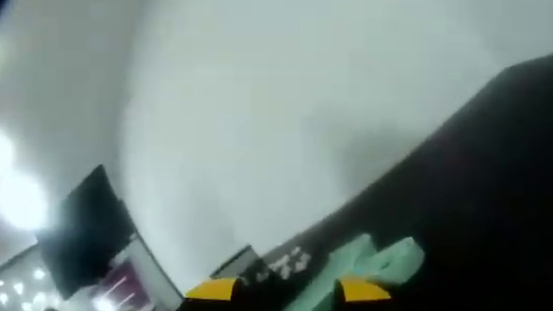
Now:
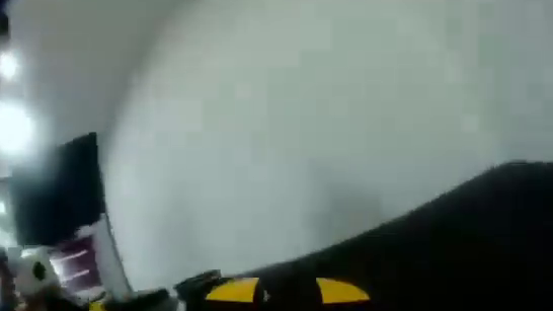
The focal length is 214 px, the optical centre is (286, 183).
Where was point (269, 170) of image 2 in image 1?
[279, 133]
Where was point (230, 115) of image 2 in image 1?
[224, 94]
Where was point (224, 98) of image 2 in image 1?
[213, 80]
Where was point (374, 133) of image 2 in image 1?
[370, 66]
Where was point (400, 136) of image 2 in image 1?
[397, 62]
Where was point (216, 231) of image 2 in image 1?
[245, 210]
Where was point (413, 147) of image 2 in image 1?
[413, 70]
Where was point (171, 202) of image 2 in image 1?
[194, 197]
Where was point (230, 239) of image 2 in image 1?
[261, 213]
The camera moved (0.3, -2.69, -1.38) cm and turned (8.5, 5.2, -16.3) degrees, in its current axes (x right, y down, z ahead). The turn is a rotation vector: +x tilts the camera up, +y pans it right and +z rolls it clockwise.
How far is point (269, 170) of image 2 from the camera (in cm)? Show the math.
Same point in image 1: (279, 133)
Lens distortion: small
Without the rotation = (279, 133) rotated by (-8.5, -5.2, 16.3) degrees = (270, 162)
Parallax in y = 162 − 170 = -8 px, too small to triangulate
Depth ≈ 68.9 cm
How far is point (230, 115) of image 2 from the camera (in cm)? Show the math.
Same point in image 1: (224, 94)
Lens distortion: too large to triangulate
Depth ≈ 74.4 cm
